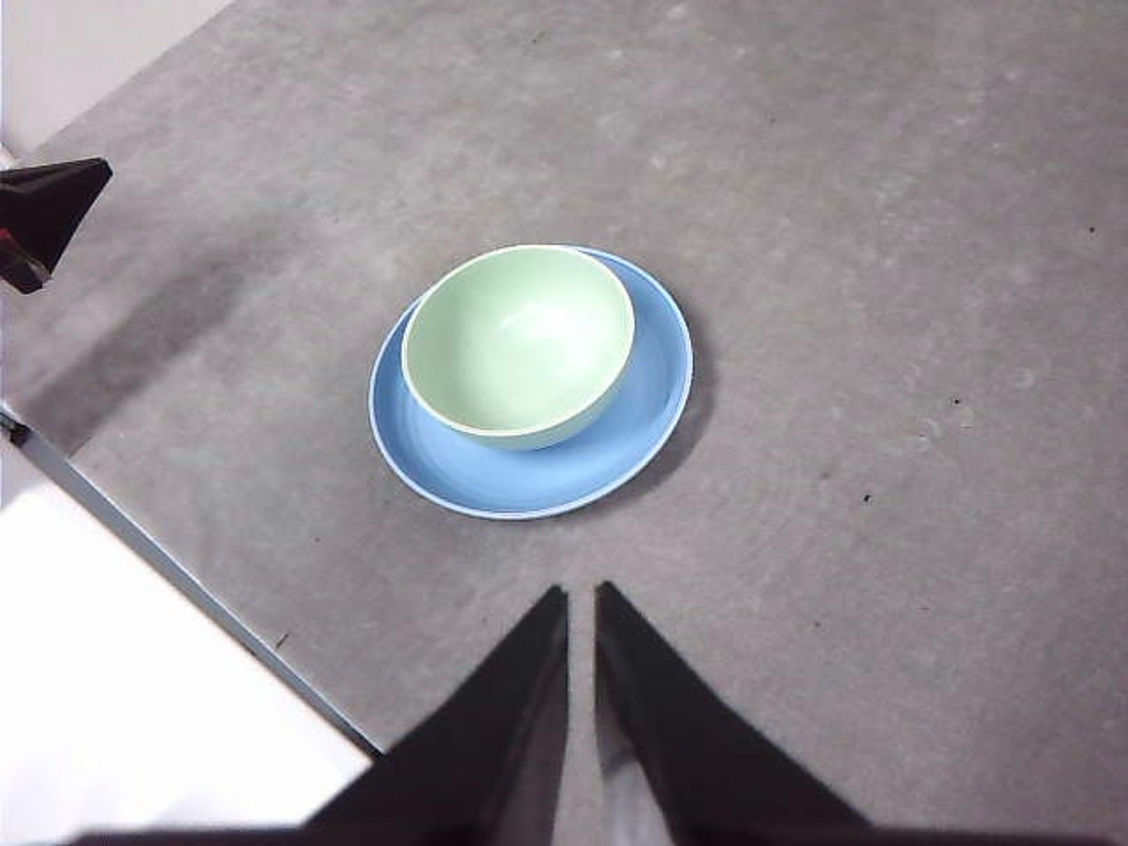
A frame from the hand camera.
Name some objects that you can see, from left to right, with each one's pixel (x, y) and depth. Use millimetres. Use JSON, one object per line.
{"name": "blue plate", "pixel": [457, 473], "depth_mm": 469}
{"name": "light green bowl", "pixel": [522, 346], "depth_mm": 505}

